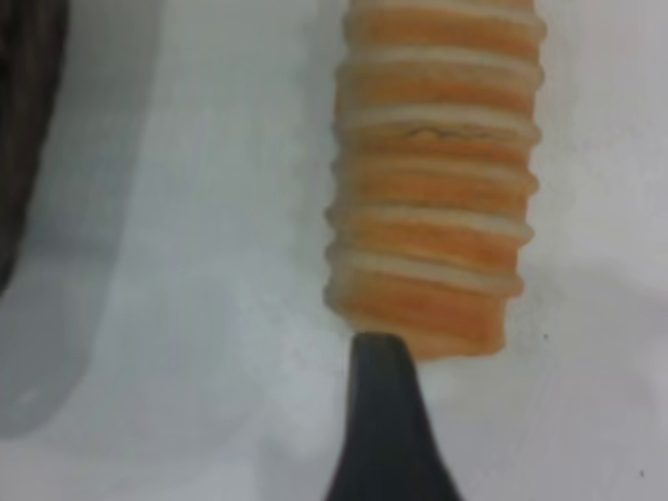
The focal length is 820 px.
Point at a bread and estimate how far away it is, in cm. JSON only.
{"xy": [436, 126], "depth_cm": 25.0}
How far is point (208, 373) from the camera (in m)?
0.279
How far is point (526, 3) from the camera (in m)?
0.269
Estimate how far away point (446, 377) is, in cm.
27.3
